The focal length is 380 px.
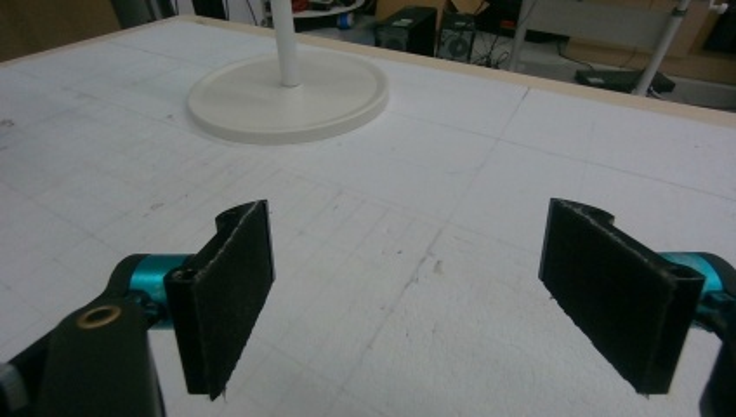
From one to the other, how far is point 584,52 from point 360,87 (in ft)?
7.834

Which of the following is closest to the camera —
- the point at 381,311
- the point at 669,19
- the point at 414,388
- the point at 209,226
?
the point at 414,388

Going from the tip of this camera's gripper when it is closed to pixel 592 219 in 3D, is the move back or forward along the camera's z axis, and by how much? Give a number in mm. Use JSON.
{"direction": "back", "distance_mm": 29}

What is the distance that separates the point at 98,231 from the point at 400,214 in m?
0.199

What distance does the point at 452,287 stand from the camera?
21.0 cm

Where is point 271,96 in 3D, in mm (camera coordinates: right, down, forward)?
(-96, -112, 377)

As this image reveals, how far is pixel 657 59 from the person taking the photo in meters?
1.560

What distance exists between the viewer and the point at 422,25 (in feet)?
5.758

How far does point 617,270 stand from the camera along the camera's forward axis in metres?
0.074

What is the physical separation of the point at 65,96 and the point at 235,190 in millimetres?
293

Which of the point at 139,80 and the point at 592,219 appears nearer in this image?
the point at 592,219

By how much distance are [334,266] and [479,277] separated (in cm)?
8.4

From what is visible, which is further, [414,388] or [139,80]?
[139,80]

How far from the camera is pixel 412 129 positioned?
0.347 meters

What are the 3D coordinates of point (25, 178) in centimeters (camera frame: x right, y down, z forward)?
(-26.8, -2.3, 29.3)

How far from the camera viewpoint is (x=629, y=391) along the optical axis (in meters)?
0.166

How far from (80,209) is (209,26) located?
1.519 ft

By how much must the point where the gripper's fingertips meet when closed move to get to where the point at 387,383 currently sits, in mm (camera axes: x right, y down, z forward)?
(0, 72, 57)

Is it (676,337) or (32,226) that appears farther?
(32,226)

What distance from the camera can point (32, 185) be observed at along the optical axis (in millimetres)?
286

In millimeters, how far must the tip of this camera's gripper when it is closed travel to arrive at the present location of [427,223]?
141

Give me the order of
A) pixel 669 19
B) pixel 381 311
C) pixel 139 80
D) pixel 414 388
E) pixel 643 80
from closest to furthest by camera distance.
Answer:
pixel 414 388 → pixel 381 311 → pixel 139 80 → pixel 669 19 → pixel 643 80

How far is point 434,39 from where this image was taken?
1.902 meters

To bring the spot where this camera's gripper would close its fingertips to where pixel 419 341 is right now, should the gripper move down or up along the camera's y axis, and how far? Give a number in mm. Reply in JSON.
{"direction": "down", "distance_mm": 59}

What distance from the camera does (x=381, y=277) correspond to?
0.215 meters

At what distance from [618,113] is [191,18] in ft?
2.212

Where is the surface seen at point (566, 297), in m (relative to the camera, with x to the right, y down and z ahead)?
(0.049, 0.022, 0.092)
